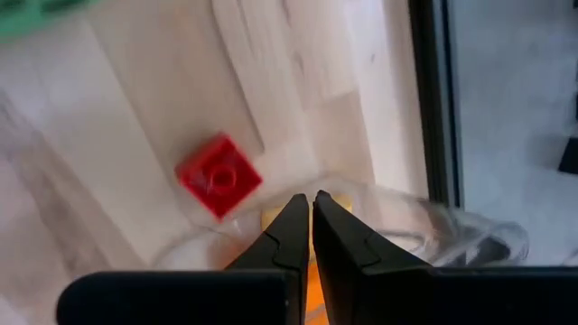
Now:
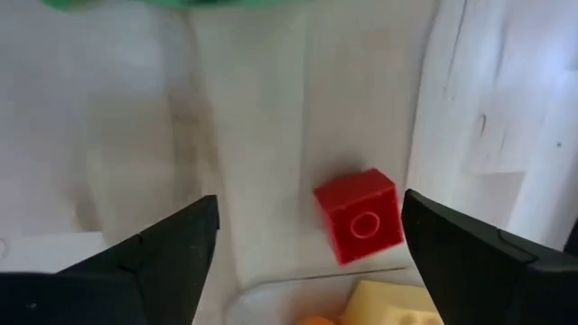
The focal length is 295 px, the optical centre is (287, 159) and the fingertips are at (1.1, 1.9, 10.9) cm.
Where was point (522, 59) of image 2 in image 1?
out of view
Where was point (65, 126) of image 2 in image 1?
out of view
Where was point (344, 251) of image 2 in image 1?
[215, 207]
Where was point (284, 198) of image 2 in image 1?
[153, 186]
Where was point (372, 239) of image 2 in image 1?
[235, 189]
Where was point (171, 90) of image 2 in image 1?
out of view
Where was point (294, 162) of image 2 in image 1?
[148, 152]
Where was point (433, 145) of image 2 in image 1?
[265, 94]
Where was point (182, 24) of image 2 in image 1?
out of view
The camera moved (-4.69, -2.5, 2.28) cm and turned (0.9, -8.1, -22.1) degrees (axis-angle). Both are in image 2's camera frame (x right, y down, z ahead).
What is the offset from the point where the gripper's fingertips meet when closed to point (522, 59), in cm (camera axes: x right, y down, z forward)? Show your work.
Same point in image 1: out of view, so can't triangulate
Estimated depth ≈ 13.6 cm
Right of the camera ≈ 11.0 cm
Down from the camera ≈ -4.7 cm
From the fingertips = (right, down, depth) - fingertips = (11.0, -4.7, 13.6) - (1.1, 1.9, 10.9) = (9.9, -6.6, 2.7) cm
Between the fingers? no
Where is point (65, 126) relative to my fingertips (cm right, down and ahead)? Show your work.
Same point in image 1: out of view, so can't triangulate
Estimated depth ≈ 11.0 cm
Right of the camera = (x - centre x) · depth / focal length = (65 - 287) · 11.0 / 295 = -8.3 cm
Down from the camera = (y - centre y) · depth / focal length = (126 - 159) · 11.0 / 295 = -1.2 cm
From the fingertips = (right, down, depth) - fingertips = (-8.3, -1.2, 11.0) - (1.1, 1.9, 10.9) = (-9.4, -3.1, 0.1) cm
Between the fingers? no
